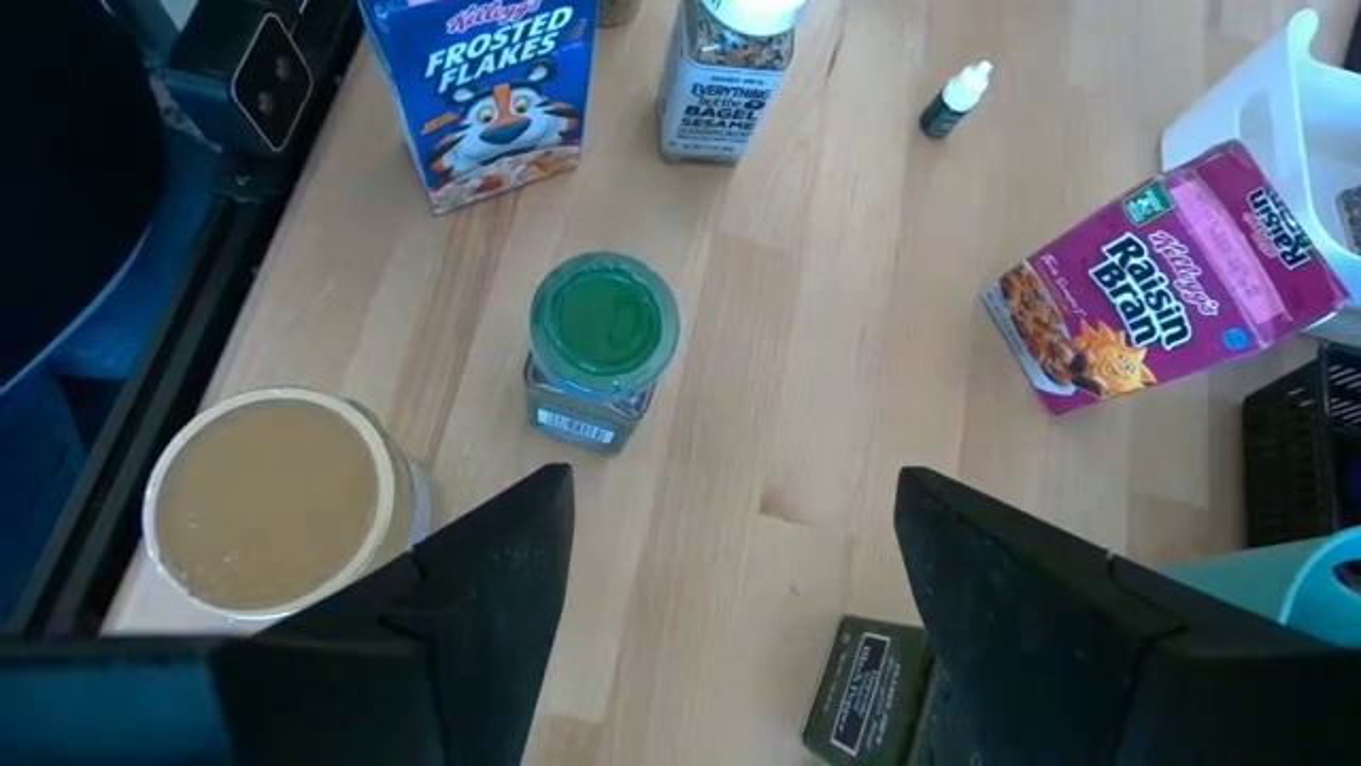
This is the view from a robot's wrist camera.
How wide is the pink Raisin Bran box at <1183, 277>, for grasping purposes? 7.0 centimetres.
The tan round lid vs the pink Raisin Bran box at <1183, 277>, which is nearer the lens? The tan round lid.
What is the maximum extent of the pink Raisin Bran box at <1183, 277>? 12.2 centimetres.
